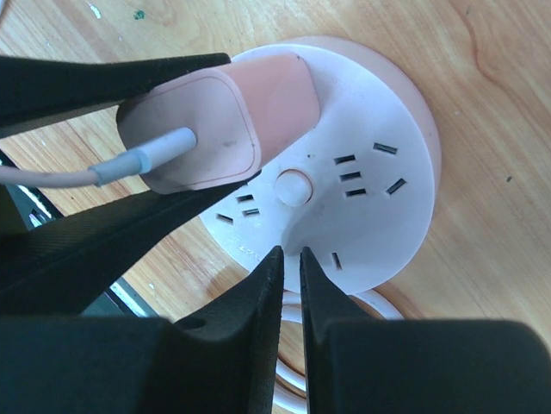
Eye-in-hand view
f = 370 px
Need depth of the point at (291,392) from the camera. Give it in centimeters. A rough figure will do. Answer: 25 centimeters from the camera.
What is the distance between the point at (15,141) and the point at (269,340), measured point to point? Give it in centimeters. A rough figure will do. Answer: My estimate is 23 centimeters.
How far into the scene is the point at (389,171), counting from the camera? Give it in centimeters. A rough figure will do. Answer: The camera is 12 centimeters from the point at (389,171).
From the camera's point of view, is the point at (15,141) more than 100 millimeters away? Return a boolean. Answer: true
